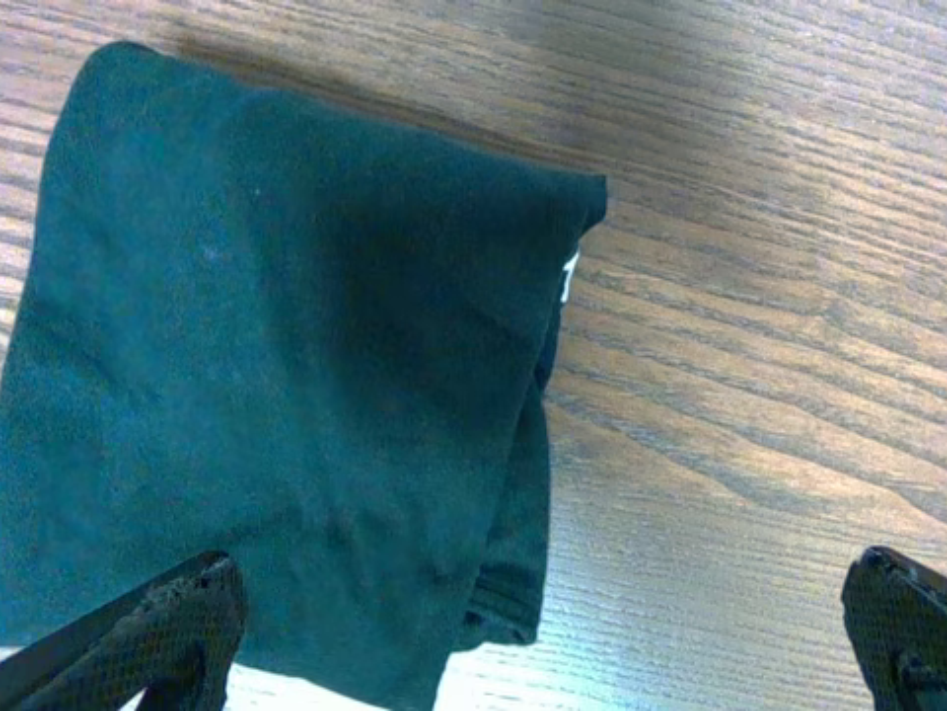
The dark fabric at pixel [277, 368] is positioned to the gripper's left.
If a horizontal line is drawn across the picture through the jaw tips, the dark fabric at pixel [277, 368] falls above it.
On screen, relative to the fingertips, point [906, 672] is lower.
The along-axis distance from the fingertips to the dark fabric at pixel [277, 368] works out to 8.8 cm.
